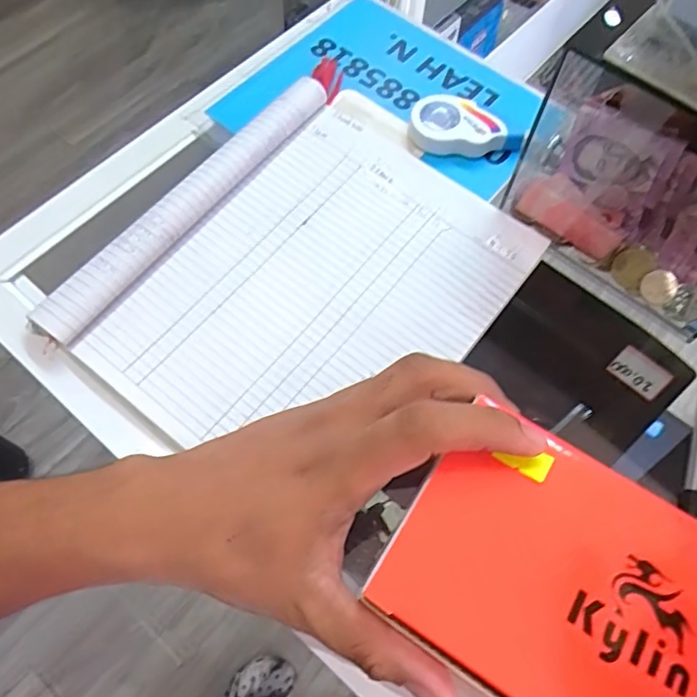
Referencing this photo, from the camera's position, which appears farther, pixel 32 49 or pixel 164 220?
pixel 32 49

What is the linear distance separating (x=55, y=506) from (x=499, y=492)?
19.4cm

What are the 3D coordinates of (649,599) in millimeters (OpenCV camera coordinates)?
(110, 91, 210)

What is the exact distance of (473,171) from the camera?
0.42m

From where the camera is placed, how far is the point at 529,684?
0.20 metres

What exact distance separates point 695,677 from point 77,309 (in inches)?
13.39

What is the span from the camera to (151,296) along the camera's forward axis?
1.167ft

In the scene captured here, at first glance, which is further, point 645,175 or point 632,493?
point 645,175

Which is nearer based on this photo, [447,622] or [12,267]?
[447,622]

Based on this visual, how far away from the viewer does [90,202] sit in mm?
401

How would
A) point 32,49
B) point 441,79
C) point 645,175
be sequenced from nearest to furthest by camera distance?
point 645,175, point 441,79, point 32,49

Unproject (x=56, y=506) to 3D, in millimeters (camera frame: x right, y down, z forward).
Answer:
(-131, 71, 259)

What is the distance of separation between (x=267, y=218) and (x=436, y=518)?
0.773 ft

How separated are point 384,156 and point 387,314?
129 mm

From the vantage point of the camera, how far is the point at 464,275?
371 millimetres

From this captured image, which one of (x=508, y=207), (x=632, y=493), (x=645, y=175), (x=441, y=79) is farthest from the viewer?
(x=441, y=79)

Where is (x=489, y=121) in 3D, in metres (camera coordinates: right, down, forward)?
(0.104, -0.166, 0.420)

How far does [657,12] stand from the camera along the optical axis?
0.938ft

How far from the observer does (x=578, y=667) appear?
201 mm

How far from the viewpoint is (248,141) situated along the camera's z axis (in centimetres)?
39.0

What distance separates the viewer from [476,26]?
1391 mm

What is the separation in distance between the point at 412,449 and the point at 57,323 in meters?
0.23

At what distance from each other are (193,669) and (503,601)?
118.9cm
